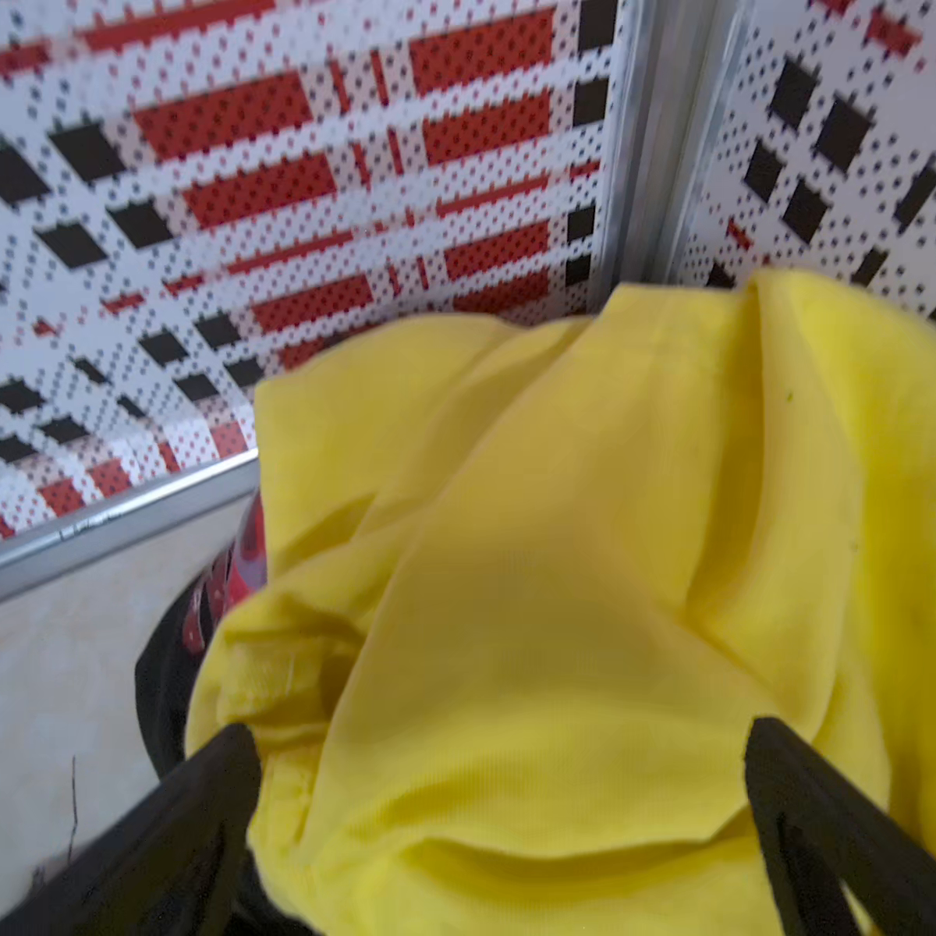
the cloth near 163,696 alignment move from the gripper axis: left 6.3 inches, down 4.5 inches
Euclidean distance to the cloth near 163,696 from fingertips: 8.9 inches
